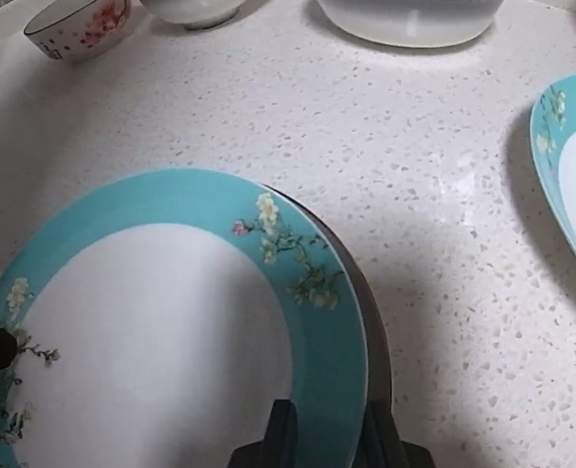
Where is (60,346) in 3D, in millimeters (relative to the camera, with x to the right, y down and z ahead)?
(-112, 49, 171)

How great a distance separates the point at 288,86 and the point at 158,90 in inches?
3.85

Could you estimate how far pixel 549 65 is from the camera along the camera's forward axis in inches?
9.68

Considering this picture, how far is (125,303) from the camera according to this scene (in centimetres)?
17.6

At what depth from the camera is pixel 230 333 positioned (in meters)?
0.16

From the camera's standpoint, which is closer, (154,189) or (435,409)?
(435,409)

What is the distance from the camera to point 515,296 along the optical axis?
151 mm

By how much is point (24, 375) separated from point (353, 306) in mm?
166

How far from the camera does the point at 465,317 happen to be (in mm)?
150

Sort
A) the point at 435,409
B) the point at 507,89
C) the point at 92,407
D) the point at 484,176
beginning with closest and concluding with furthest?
1. the point at 435,409
2. the point at 92,407
3. the point at 484,176
4. the point at 507,89

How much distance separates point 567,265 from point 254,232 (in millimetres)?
143

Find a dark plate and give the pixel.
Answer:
(379, 357)

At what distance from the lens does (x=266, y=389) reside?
142 millimetres

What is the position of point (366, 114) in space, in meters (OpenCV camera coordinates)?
(0.044, -0.070, 0.226)

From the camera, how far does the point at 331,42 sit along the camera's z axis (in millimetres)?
278

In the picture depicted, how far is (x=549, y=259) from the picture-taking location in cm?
15.8

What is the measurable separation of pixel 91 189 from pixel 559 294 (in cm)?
25.7

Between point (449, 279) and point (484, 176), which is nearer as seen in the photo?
point (449, 279)
